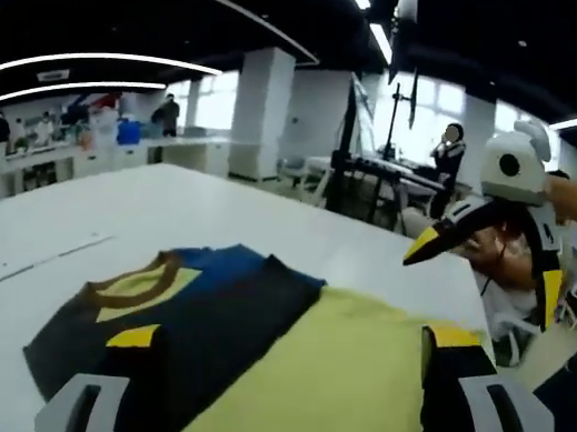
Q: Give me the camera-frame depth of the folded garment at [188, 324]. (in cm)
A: 18.6 centimetres
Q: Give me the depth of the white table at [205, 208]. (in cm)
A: 49.6 centimetres
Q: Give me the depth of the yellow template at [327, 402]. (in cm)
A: 13.5 centimetres
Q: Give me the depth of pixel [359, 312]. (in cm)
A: 24.2 centimetres
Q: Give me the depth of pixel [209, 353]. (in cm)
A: 16.1 centimetres
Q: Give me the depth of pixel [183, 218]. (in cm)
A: 42.5 centimetres
